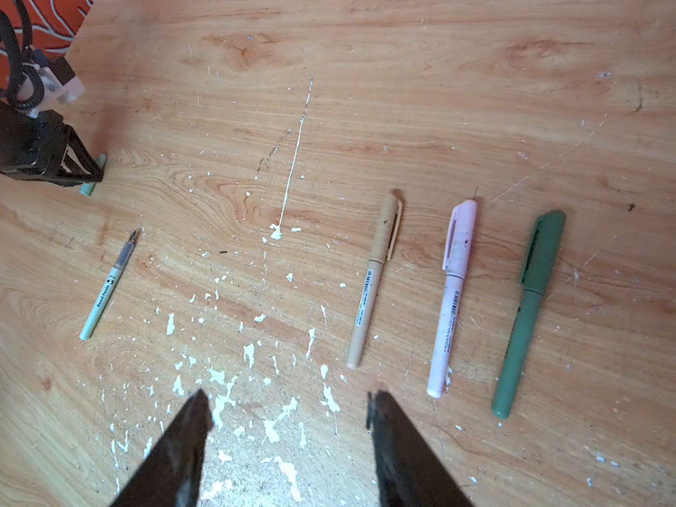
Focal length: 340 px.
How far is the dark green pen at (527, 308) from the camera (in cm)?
22.0
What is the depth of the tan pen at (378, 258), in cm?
26.2
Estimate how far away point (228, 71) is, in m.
0.444
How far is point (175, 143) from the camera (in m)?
0.439
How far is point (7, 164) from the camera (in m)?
0.368
